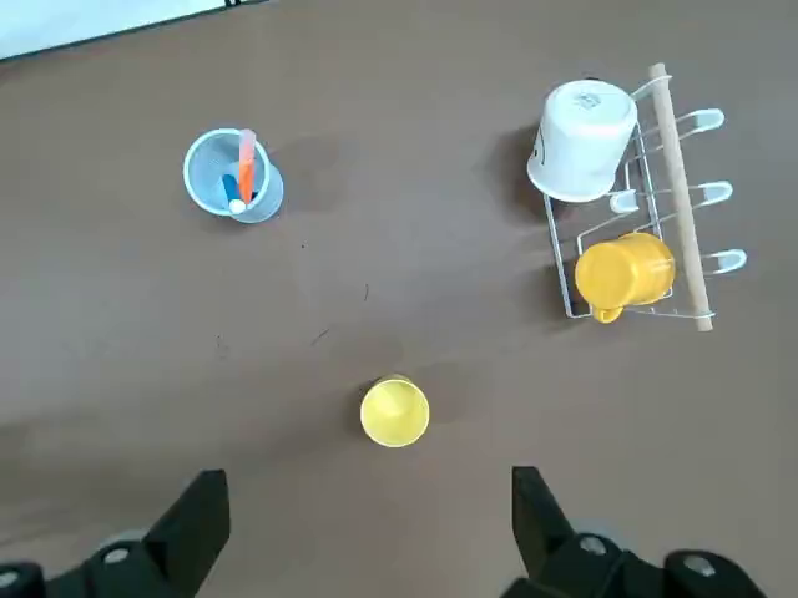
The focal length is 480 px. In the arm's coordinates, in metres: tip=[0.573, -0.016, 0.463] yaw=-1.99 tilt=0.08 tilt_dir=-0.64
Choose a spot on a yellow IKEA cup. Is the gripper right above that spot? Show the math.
Yellow IKEA cup: pixel (627, 270)
Going straight down, the gripper lands at: (388, 331)
Error right in the image ≈ 0.224 m
Error up in the image ≈ 0.070 m
Image right, in the arm's axes = (cos(yaw), sin(yaw)) = (cos(-1.99), sin(-1.99)) = (-0.407, -0.913)
Image up, in the arm's axes = (-sin(yaw), cos(yaw)) = (0.913, -0.407)
Move = error right × image right + error up × image up = 0.224 × (-0.407, -0.913) + 0.070 × (0.913, -0.407) = (-0.027, -0.233) m
Goal = tip + move = (0.573, -0.016) + (-0.027, -0.233) = (0.546, -0.249) m
Length of the move = √((-0.027)² + (-0.233)²) = 0.235 m
Lined up (within 0.02 m)? 0.235 ≥ 0.02, so no
